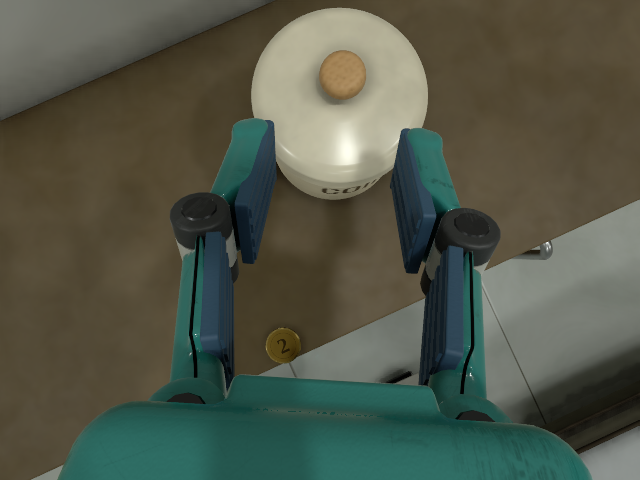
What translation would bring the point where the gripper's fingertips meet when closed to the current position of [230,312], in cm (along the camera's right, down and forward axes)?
(-2.6, 3.8, -3.7)

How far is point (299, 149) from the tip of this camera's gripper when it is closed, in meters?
0.070

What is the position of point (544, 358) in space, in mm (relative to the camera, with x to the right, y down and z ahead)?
(652, 344, 1181)

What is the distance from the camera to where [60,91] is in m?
0.287

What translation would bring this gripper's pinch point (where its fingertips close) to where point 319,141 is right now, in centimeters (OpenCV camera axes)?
(-0.5, -2.7, 6.3)

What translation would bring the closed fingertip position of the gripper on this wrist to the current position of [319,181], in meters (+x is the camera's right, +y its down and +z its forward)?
(-0.005, -0.009, 0.073)

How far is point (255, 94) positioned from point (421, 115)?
83mm

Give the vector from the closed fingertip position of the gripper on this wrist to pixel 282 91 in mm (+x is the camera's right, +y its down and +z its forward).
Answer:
(-23, -52, 64)

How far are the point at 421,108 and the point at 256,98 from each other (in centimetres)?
8.2

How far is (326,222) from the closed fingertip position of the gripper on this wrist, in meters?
0.152

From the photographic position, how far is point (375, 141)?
19.9cm

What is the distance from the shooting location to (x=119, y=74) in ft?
0.948

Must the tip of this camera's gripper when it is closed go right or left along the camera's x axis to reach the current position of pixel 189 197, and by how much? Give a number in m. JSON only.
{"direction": "left", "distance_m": 0.039}

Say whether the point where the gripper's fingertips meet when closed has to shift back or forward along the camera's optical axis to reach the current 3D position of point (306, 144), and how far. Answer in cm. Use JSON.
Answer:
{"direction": "forward", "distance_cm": 6.4}

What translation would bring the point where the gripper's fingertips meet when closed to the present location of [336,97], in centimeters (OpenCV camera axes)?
(0.3, -4.4, 4.9)

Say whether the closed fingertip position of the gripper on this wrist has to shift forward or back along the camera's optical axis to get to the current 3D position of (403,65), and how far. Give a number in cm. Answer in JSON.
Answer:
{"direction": "forward", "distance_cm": 6.6}

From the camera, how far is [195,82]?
0.289 metres

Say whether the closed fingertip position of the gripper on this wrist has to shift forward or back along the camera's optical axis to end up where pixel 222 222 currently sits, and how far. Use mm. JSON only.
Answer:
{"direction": "back", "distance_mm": 35}

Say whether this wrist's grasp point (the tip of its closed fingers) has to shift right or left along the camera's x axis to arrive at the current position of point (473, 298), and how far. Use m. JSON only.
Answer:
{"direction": "right", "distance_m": 0.028}

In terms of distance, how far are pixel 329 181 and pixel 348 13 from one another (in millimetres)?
84
